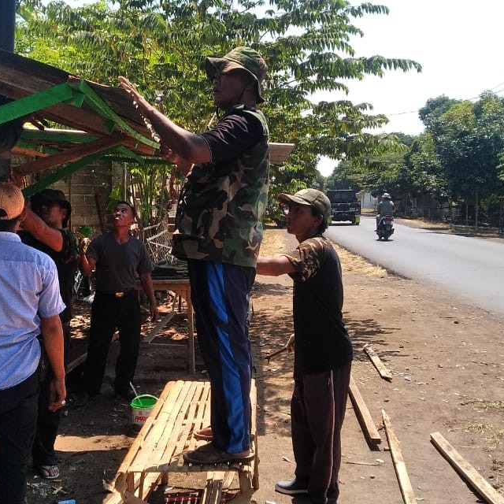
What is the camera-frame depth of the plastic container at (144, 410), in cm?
533.6
